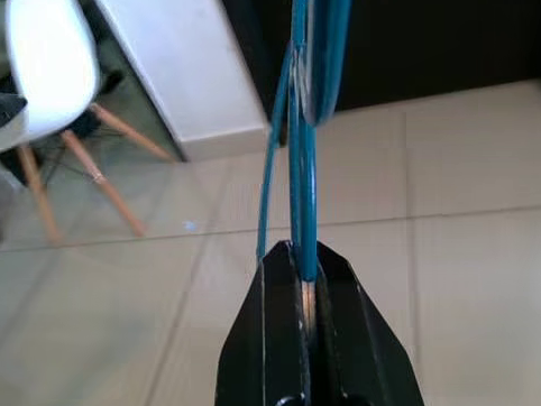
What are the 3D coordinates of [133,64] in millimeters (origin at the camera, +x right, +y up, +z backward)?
(-404, 409, -1336)

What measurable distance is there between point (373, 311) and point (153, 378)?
41.81 inches

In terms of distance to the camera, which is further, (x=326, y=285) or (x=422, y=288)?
(x=422, y=288)

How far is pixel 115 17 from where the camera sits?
124.0 cm

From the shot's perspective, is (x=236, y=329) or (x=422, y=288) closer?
(x=236, y=329)

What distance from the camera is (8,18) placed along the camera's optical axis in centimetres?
99.7

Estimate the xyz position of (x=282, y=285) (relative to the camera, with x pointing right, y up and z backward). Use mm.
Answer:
(2, -14, -80)

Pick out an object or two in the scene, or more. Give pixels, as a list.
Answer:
- white chair (48,56)

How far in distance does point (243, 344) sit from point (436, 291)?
949 millimetres

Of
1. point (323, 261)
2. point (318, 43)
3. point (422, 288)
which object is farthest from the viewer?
point (422, 288)

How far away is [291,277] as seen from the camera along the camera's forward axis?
0.082m

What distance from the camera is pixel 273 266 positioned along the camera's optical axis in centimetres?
8.4

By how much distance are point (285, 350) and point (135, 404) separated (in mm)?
1062

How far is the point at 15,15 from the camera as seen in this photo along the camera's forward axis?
100.3 cm

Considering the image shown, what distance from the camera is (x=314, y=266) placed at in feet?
0.275

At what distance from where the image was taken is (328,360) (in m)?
0.071

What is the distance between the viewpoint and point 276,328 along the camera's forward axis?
73 millimetres

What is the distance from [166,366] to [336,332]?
41.64 inches
